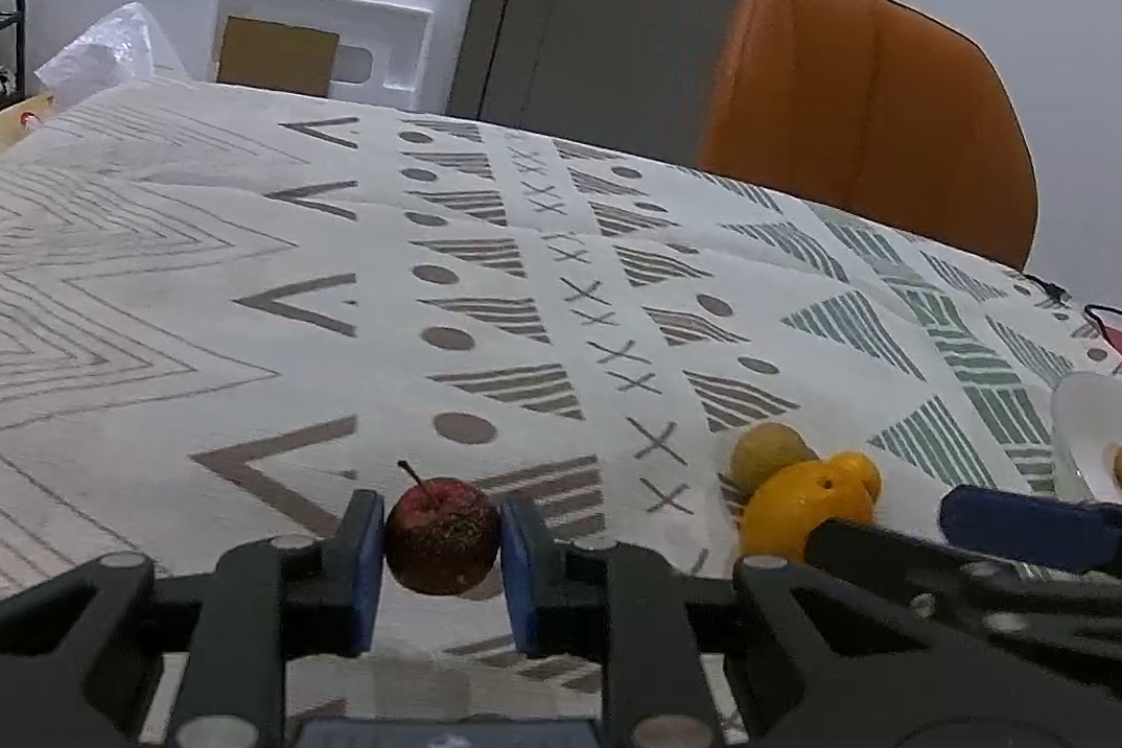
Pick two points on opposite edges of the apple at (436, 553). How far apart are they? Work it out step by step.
Actual span ≈ 2.2 cm
Endpoints: (427, 595), (455, 479)
Span in pixels = √((455 − 427)² + (595 − 479)²) = 119 px
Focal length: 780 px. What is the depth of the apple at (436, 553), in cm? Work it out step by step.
Depth = focal length × actual span ÷ span in pixels = 780 × 2.2 ÷ 119 = 14.4 cm
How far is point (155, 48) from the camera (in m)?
1.42
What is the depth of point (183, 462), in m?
0.20
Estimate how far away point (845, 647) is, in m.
0.08
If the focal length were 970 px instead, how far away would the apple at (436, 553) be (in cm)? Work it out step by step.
Depth = focal length × actual span ÷ span in pixels = 970 × 2.2 ÷ 119 = 17.9 cm
